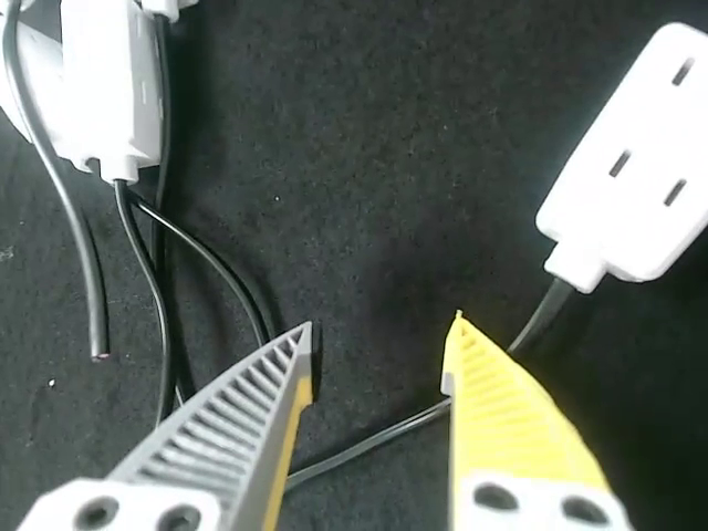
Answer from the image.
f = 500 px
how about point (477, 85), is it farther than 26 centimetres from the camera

nope

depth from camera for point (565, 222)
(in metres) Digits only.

0.117

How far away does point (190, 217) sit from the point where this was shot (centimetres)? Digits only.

16.1

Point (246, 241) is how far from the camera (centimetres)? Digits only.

15.5

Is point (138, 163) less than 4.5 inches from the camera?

nope

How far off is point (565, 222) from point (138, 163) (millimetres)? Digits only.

124

